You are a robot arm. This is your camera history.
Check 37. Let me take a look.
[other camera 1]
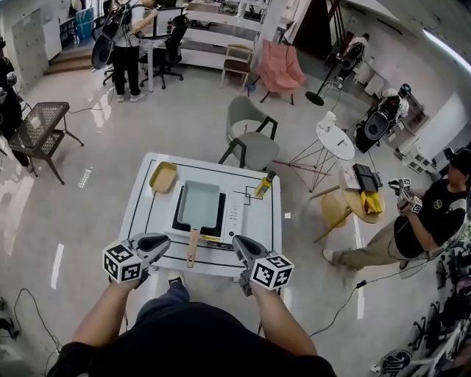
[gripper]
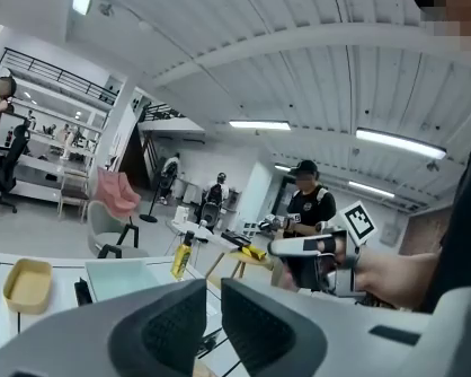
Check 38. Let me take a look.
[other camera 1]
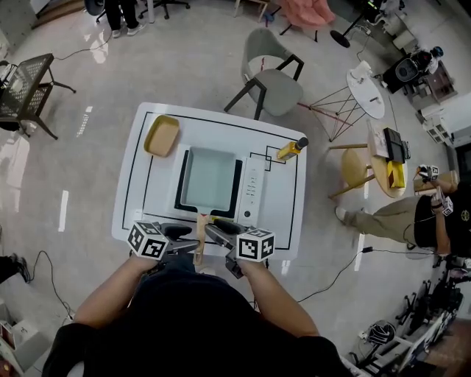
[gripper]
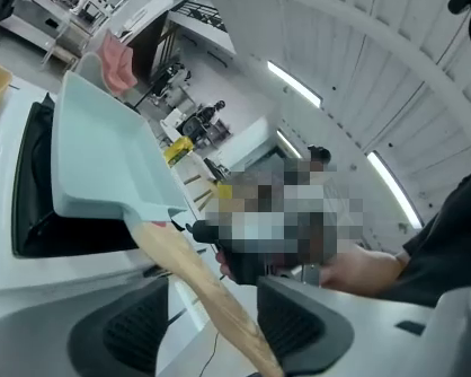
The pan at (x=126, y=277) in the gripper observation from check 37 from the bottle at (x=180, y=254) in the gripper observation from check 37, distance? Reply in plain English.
The estimated distance from the bottle at (x=180, y=254) in the gripper observation from check 37 to the pan at (x=126, y=277) in the gripper observation from check 37 is 0.9 feet.
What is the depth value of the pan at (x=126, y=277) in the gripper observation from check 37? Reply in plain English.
Seen from the camera, the pan at (x=126, y=277) in the gripper observation from check 37 lies at a depth of 1.1 feet.
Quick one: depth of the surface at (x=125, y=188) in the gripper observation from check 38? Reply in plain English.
The depth of the surface at (x=125, y=188) in the gripper observation from check 38 is 0.6 feet.
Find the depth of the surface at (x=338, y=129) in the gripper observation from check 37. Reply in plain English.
The photo places the surface at (x=338, y=129) in the gripper observation from check 37 at a depth of 9.1 feet.
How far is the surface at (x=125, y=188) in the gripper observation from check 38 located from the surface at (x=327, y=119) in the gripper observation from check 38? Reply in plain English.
As the crow flies, the surface at (x=125, y=188) in the gripper observation from check 38 to the surface at (x=327, y=119) in the gripper observation from check 38 is 12.2 feet.
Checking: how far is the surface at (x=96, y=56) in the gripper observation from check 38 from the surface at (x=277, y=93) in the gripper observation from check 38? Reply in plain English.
The actual distance between the surface at (x=96, y=56) in the gripper observation from check 38 and the surface at (x=277, y=93) in the gripper observation from check 38 is close to 13.6 feet.
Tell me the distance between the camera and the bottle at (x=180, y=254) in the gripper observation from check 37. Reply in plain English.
Along the camera's viewing axis, the bottle at (x=180, y=254) in the gripper observation from check 37 is 2.0 feet out.
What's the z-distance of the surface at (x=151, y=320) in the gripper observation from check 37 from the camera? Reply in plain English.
The z-distance from the camera to the surface at (x=151, y=320) in the gripper observation from check 37 is 0.2 feet.
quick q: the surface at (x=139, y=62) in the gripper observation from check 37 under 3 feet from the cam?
Nope.
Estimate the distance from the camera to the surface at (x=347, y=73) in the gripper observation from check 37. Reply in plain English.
The distance from the camera to the surface at (x=347, y=73) in the gripper observation from check 37 comes out to 5.3 feet.
